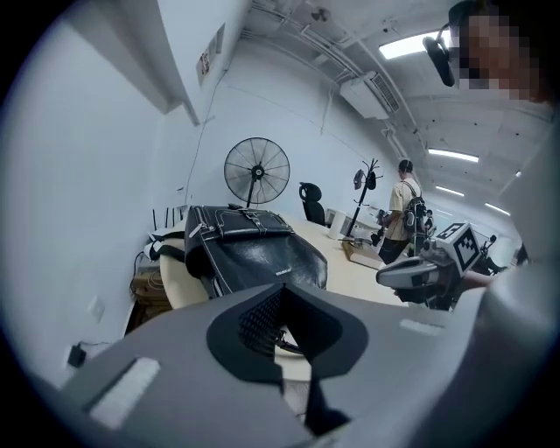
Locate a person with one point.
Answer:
[400,210]

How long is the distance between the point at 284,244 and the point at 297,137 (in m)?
1.94

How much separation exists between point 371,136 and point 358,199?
5.029 feet

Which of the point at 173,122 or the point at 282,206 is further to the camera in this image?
the point at 282,206

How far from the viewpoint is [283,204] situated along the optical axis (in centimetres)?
201.6

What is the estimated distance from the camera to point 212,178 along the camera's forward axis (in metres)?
1.43

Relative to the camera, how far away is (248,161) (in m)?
1.38

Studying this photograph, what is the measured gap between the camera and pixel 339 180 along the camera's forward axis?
237.5cm

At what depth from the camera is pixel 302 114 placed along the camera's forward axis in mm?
1651

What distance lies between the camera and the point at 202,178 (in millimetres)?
1374

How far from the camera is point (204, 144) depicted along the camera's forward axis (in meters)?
1.27

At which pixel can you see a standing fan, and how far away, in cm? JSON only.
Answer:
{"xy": [256, 171], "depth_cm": 145.8}

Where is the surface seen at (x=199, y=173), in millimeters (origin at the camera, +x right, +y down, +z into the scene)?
(-956, -538, 1340)

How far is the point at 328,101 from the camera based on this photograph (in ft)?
5.64

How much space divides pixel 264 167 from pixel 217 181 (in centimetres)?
59.6

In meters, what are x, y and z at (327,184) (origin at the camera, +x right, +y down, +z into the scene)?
(0.835, -0.650, 2.273)

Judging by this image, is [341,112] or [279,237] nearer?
[279,237]

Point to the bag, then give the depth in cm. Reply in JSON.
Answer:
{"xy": [254, 250], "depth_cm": 24.5}

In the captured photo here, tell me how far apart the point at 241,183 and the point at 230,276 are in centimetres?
144.1

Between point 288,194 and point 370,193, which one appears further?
point 370,193
